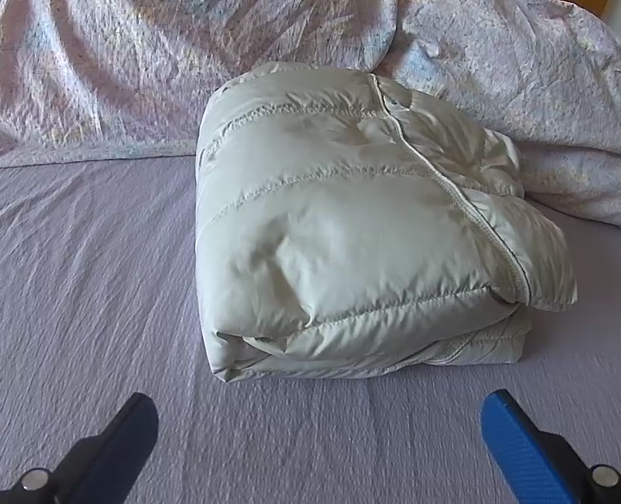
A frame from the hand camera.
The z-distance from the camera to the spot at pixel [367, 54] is 42.5 cm.
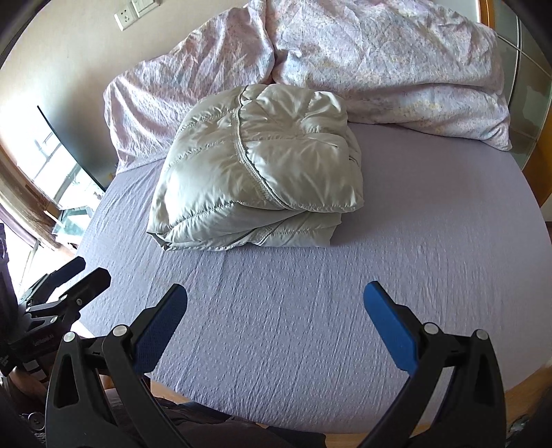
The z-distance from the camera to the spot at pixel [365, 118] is 37.4 cm.
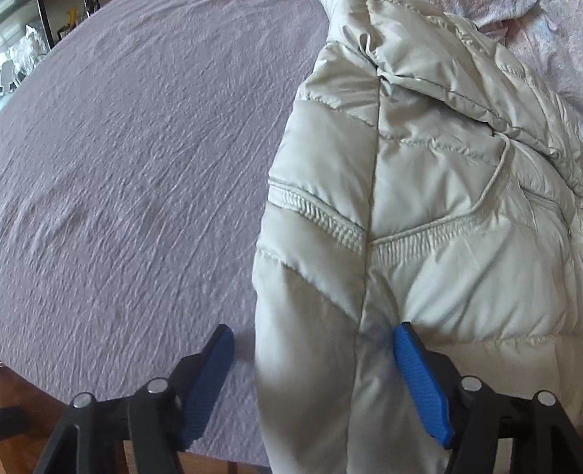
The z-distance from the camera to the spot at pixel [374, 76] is 16.4 cm.
